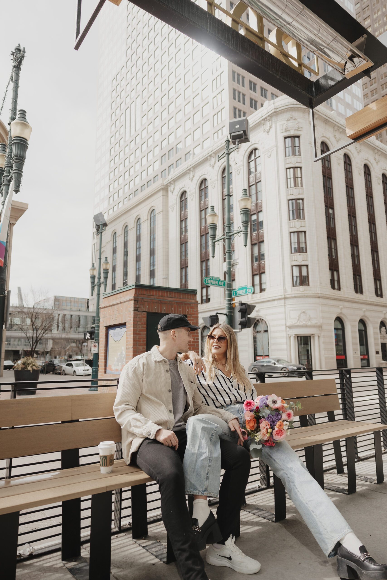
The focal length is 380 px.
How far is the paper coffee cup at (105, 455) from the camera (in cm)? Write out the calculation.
Opposite edges: (106, 441), (106, 473)
Physical span ≈ 24.2 cm
Span in the image = 473 - 441 = 32 px
Depth = focal length × physical span / span in the image = 380 × 24.2 / 32 = 287.4 cm
